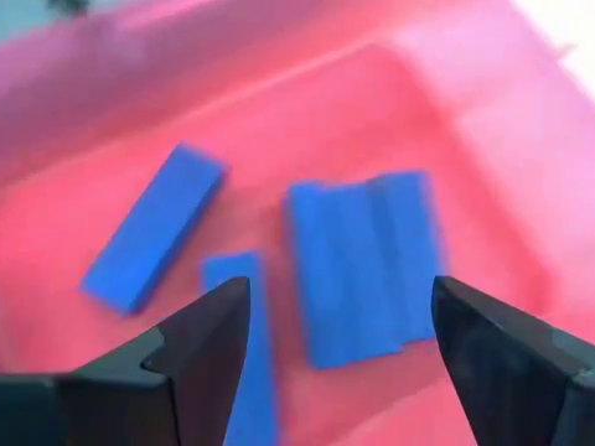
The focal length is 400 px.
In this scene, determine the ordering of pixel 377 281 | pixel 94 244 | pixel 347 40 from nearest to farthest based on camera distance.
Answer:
1. pixel 377 281
2. pixel 94 244
3. pixel 347 40

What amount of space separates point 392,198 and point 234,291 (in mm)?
100

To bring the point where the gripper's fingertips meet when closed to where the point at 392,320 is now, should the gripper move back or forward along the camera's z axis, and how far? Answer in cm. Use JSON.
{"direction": "forward", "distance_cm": 5.1}

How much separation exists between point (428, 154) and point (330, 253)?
0.259 ft

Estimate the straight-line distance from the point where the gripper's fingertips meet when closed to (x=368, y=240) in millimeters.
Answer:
62

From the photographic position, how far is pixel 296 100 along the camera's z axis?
20.8cm

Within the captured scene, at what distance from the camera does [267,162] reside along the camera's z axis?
198 millimetres

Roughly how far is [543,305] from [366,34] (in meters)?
0.166

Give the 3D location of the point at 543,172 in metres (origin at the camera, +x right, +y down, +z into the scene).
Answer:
(0.126, -0.026, 0.201)

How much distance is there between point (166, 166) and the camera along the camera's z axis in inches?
7.09

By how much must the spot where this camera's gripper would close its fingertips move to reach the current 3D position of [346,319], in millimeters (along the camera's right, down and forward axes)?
(6, 18, 51)

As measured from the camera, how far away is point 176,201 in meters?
0.175

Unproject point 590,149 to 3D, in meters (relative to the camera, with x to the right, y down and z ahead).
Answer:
(0.154, -0.039, 0.205)

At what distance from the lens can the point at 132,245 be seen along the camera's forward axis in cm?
16.9

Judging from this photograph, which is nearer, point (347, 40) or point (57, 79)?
point (57, 79)

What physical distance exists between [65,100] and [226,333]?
0.152m

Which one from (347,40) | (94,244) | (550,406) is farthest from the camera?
(347,40)

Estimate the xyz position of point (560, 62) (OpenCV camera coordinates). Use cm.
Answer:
(14.8, -9.0, 22.0)

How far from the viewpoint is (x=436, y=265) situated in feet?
0.545

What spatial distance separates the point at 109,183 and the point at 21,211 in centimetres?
4.0

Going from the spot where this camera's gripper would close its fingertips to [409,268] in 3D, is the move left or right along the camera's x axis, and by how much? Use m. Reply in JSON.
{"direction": "right", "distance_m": 0.033}

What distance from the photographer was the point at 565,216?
195 millimetres

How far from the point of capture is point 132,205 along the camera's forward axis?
190 mm

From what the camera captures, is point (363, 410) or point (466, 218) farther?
point (466, 218)

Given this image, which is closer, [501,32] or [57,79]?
[57,79]

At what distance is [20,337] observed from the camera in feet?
0.563

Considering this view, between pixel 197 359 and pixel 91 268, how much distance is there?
12.1 cm
